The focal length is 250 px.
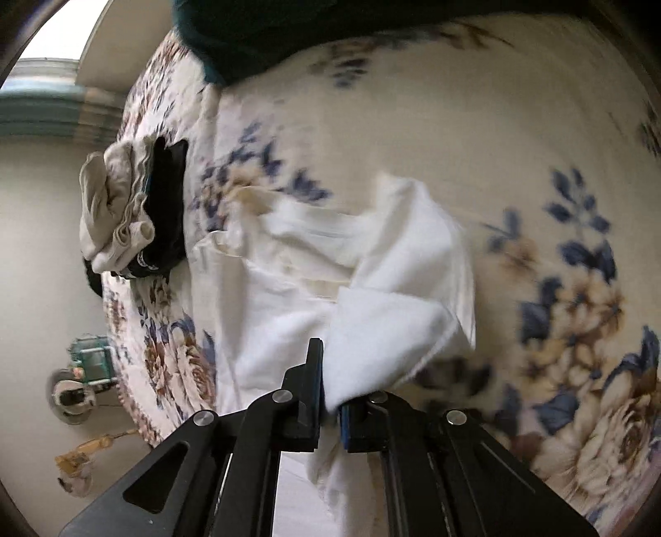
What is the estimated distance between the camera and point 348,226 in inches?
7.86

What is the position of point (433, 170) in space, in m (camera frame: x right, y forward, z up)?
(0.083, 0.173, 0.085)

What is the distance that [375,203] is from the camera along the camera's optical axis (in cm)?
19.8

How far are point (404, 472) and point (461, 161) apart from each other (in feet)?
0.652

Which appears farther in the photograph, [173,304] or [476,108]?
[173,304]

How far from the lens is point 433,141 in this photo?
17.0 centimetres

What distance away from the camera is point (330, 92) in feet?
0.698

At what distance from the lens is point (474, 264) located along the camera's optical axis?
6.39 inches

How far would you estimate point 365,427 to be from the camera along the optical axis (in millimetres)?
69

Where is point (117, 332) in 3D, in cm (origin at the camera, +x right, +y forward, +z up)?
(-72.6, 64.4, -18.6)

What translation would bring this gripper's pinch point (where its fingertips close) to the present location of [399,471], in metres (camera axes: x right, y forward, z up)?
(0.016, -0.083, -0.010)

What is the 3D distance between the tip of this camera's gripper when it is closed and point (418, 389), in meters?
0.105

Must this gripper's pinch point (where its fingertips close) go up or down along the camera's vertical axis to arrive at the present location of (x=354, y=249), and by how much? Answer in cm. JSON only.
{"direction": "up", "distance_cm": 6.0}

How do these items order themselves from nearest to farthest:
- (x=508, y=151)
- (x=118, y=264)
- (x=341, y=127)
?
(x=508, y=151)
(x=341, y=127)
(x=118, y=264)

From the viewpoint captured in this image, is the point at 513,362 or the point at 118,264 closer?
the point at 513,362

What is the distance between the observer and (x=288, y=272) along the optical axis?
0.227 meters

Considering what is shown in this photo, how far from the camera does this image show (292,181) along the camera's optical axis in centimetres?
23.9

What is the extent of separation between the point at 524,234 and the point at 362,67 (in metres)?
0.222

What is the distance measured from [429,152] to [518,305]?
13.6 cm

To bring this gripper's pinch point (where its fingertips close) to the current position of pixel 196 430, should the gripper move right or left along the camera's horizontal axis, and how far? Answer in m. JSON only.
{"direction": "left", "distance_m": 0.039}

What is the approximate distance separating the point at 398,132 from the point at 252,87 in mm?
234

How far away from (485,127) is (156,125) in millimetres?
697

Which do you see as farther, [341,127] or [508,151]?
[341,127]

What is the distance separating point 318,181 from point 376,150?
61mm

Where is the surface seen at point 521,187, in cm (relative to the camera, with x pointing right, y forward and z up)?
(14.4, 13.8, 6.8)

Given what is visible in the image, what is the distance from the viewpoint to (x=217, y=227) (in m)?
0.299

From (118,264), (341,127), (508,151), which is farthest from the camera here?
(118,264)
